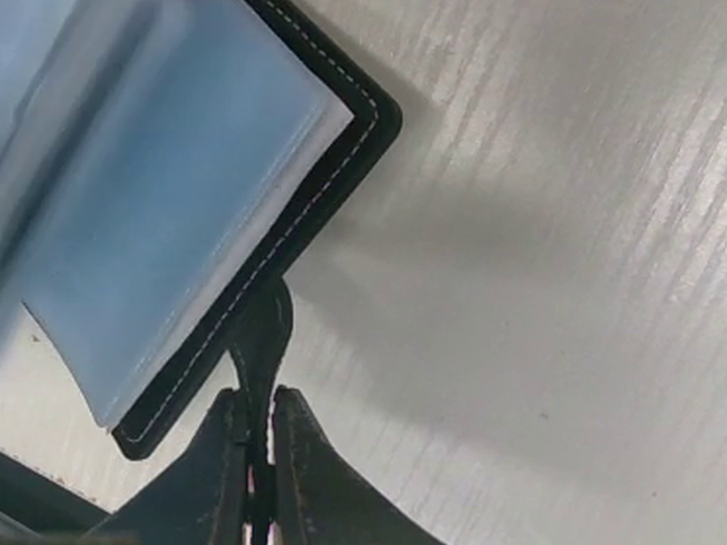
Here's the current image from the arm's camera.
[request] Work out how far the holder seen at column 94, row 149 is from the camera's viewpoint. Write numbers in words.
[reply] One hundred eighty millimetres
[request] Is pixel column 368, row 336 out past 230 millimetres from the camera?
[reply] Nope
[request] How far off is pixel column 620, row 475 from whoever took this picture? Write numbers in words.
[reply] One hundred seventy-two millimetres
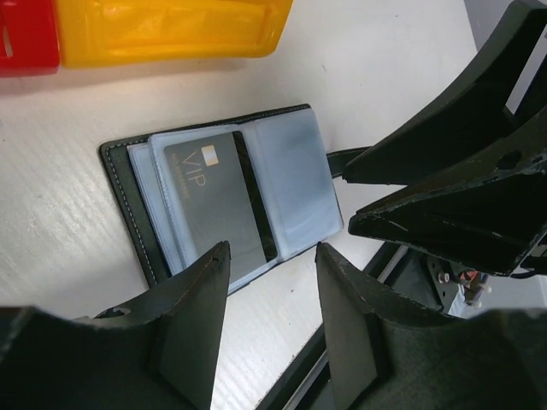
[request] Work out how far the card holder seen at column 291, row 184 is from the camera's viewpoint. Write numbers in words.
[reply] Two hundred thirty-six millimetres
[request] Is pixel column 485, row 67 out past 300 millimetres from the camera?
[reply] Nope
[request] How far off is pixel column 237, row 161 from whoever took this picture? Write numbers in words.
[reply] Two hundred five millimetres
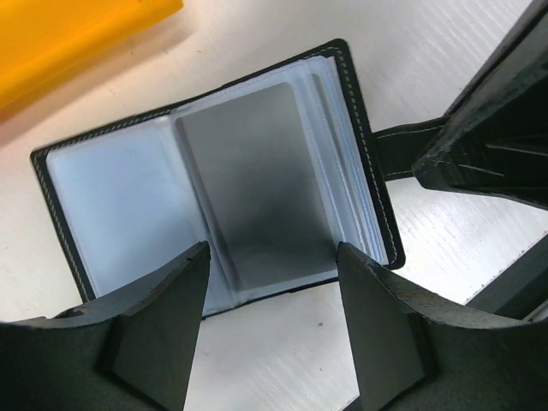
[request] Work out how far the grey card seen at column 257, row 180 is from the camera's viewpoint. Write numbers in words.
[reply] One hundred forty-eight millimetres
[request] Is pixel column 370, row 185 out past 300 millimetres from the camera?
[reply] Nope
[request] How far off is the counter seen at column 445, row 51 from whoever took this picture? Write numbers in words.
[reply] One hundred sixty-one millimetres
